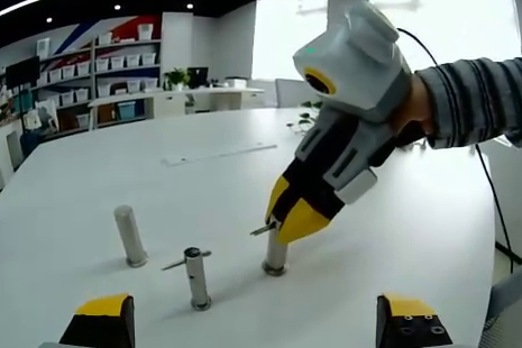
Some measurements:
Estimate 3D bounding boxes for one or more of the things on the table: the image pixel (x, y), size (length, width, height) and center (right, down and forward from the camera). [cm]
metal cylinder: [193, 257]; [1.6, 0.9, 6.2]; [-4.9, 8.5, 16.7] cm

